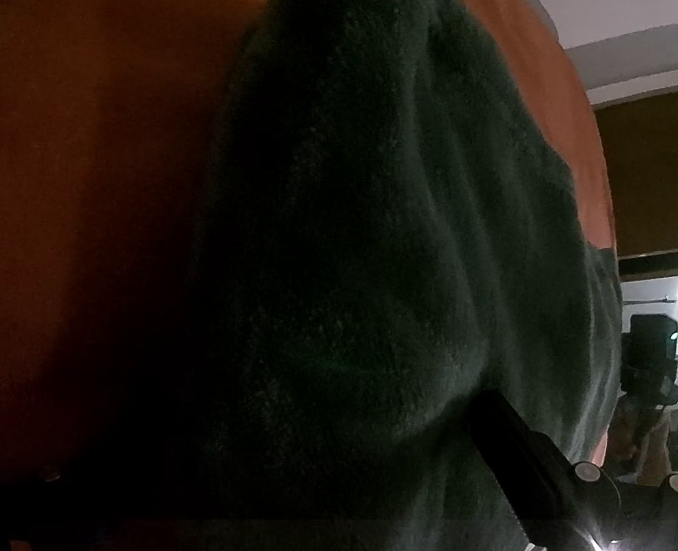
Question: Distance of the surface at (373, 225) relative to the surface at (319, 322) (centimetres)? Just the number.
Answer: 2.4

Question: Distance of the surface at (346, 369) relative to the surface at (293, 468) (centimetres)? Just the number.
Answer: 2.4

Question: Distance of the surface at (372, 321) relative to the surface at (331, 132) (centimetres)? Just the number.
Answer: 4.1

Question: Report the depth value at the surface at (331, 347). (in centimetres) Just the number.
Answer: 7.7

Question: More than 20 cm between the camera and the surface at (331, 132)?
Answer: no

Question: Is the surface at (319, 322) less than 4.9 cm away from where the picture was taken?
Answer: no

